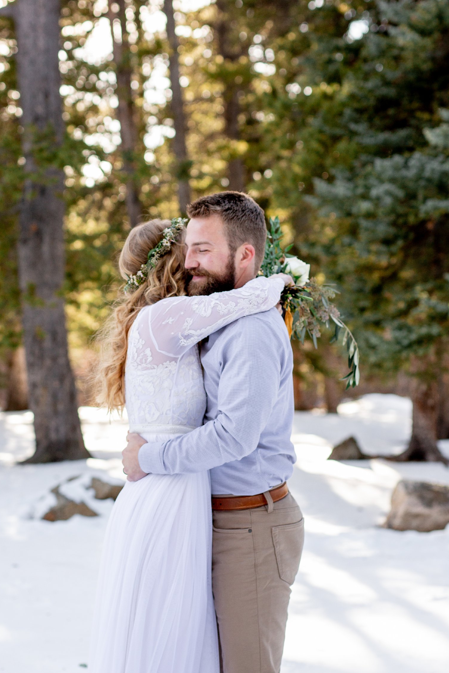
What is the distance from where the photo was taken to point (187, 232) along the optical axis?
2.63m

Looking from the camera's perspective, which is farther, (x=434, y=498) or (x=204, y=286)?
(x=434, y=498)

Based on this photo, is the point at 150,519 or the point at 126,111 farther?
the point at 126,111

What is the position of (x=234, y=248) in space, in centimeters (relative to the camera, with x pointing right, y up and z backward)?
(3, 30, -260)

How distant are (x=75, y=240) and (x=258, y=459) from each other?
31.5 ft

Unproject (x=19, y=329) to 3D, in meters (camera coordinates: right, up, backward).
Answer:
(-4.02, 0.13, -14.84)

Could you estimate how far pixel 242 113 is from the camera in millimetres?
17252

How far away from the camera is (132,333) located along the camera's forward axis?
2578mm

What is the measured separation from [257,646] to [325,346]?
13533 millimetres

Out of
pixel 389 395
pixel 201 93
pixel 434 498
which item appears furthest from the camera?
pixel 389 395

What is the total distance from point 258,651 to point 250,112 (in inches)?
619

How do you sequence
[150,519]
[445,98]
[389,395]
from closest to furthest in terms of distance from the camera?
[150,519] → [445,98] → [389,395]

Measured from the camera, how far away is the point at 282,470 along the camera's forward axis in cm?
261

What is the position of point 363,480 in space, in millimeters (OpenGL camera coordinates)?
(1998, -2081, -11189)

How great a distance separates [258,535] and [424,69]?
865 cm

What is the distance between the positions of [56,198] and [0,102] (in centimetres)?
345

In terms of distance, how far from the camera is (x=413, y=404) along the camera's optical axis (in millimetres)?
12370

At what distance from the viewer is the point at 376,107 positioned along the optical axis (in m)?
10.4

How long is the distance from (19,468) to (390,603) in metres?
6.83

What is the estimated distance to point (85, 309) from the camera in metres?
17.7

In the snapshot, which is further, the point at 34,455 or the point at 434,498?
the point at 34,455

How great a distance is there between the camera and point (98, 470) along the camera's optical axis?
10467mm

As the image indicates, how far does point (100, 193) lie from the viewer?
583 inches
